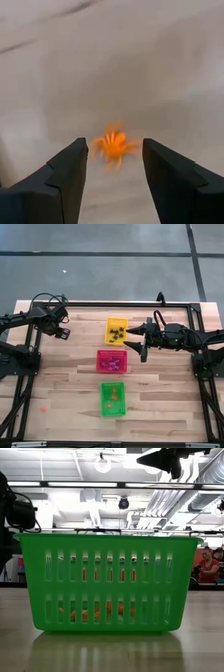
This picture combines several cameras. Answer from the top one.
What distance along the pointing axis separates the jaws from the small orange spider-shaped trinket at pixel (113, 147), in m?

Approx. 0.021 metres.

